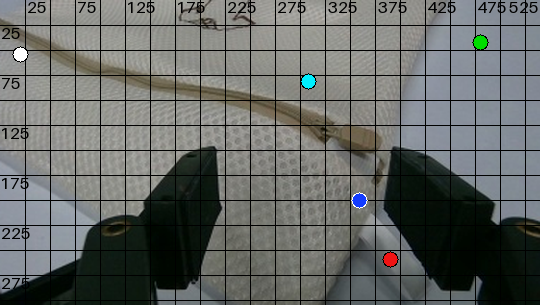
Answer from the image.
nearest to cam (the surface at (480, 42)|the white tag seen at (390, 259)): white tag seen at (390, 259)
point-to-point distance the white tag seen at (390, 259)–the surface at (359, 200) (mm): 27
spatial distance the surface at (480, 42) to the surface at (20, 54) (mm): 300
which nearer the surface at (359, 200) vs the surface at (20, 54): surface at (359, 200)
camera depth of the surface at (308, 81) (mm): 180
